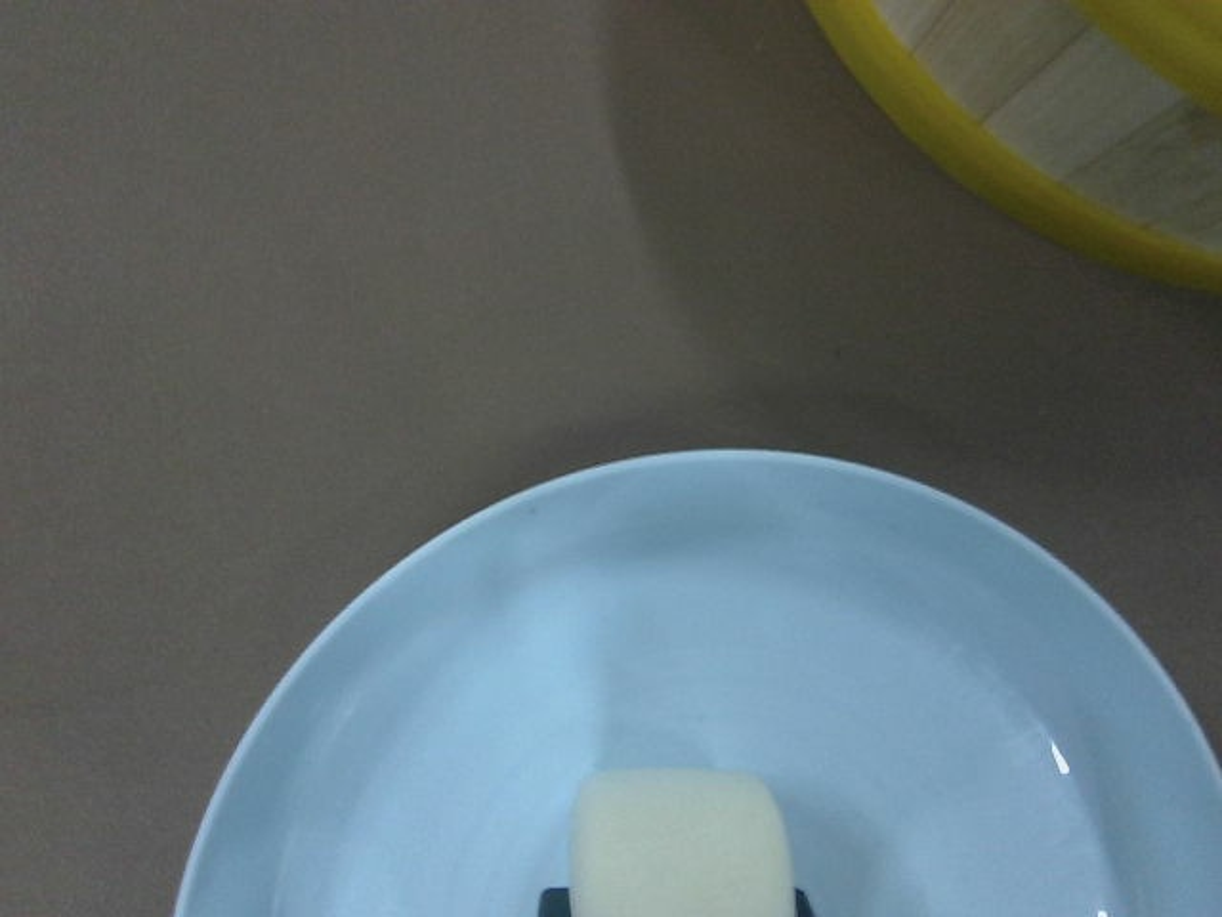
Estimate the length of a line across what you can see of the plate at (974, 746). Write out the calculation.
Physical size ≈ 14.9 cm
Edge pixels: (279, 683), (1171, 683)
Size in the image = 1171 − 279 = 892 px
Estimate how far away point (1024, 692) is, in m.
0.166
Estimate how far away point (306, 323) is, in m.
0.169
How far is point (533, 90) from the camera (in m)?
0.173
